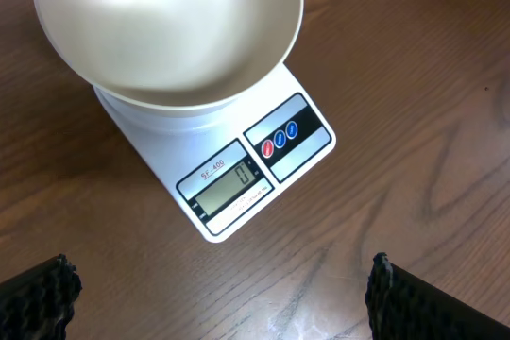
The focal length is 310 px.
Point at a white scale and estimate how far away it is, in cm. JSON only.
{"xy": [226, 157], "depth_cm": 26.1}
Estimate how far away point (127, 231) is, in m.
0.260
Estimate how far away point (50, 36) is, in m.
0.173
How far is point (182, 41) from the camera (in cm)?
25.2
